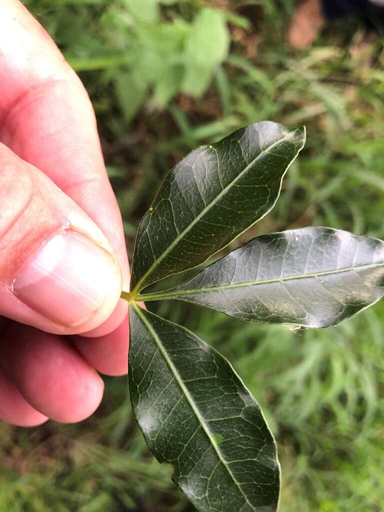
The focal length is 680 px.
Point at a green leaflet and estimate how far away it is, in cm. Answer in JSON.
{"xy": [212, 199], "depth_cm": 11.7}
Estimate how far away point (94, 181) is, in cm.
15.2
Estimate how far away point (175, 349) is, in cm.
12.0
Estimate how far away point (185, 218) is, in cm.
11.9
